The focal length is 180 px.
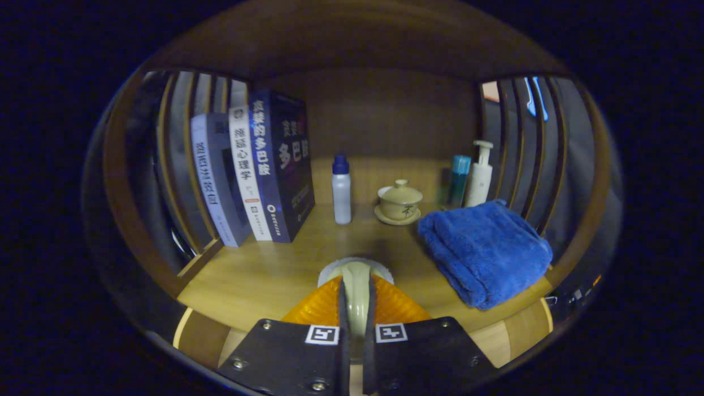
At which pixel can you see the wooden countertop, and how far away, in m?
(263, 271), 0.213 m

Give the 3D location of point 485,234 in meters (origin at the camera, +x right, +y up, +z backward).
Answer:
(0.173, -0.053, -0.190)

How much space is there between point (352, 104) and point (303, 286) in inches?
14.76

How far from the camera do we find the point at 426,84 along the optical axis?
1.006 ft

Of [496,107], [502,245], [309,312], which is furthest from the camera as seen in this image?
[496,107]

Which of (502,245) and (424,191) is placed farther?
(424,191)

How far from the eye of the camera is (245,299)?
16.0 cm

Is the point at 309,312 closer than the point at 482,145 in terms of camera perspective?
Yes

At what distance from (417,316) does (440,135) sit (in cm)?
40.1

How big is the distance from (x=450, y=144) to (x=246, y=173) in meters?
0.41

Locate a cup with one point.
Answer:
(356, 280)

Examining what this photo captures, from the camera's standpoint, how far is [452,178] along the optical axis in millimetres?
328

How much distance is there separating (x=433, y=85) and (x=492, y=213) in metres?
0.33

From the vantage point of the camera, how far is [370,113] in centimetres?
34.5

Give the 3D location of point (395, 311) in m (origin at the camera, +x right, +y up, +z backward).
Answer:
(0.023, -0.068, -0.077)

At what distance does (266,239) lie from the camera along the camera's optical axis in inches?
11.06

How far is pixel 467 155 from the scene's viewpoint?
0.37 meters

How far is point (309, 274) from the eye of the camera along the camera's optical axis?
0.21 metres

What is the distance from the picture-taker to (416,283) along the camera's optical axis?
189 millimetres
